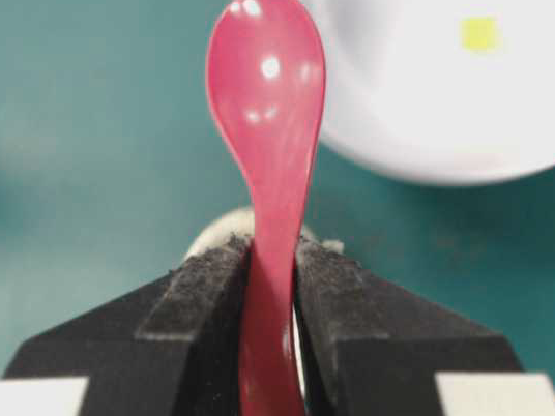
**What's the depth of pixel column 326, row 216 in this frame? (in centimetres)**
Approximately 30.4 cm.

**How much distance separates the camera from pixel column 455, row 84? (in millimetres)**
Its depth is about 300 mm.

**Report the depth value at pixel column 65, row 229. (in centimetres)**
It's 32.2 cm away.

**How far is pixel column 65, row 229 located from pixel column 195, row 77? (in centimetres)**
Approximately 9.7 cm.

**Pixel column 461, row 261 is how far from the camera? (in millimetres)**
Estimated at 290 mm.

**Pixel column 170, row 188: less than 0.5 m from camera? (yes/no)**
yes

